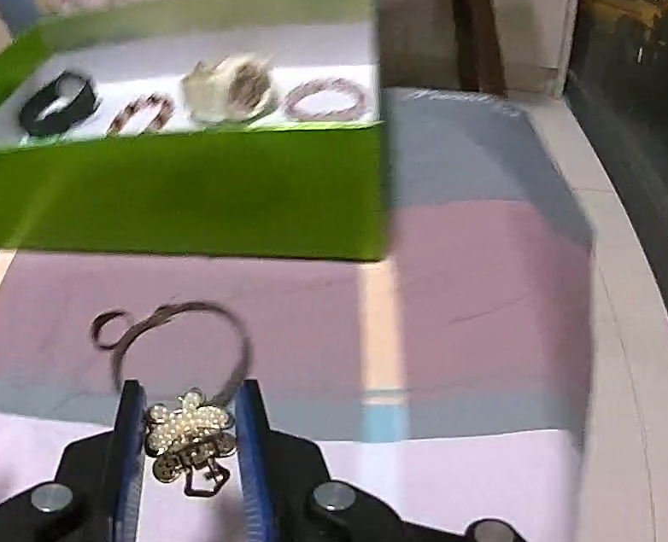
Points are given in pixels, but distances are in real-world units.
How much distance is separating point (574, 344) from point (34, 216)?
276 millimetres

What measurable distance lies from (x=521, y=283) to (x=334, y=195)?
0.314 feet

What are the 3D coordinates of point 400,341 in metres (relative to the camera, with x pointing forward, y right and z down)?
(0.220, 0.028, 0.029)

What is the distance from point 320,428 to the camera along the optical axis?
195 millimetres

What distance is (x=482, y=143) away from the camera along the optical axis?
0.304 metres

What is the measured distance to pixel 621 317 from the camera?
76.9 centimetres

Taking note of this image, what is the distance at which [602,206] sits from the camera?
94.4 cm

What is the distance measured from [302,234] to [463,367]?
3.66 inches

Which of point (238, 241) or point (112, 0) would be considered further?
point (112, 0)

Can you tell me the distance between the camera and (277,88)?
36.1cm

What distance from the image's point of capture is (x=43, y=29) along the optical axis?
13.98 inches

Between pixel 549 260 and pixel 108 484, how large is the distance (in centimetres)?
22.6

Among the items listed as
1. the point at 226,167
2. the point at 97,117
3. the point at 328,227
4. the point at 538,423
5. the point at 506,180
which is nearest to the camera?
the point at 538,423

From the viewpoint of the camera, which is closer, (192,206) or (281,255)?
(192,206)

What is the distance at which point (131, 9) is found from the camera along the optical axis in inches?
13.77

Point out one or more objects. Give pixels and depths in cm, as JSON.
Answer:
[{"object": "green cardboard box", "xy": [167, 215], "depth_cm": 23.6}, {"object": "pink striped cloth", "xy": [459, 479], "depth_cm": 17.8}]

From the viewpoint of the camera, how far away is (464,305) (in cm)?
22.9

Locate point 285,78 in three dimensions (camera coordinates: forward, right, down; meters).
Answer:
(0.372, -0.031, -0.142)
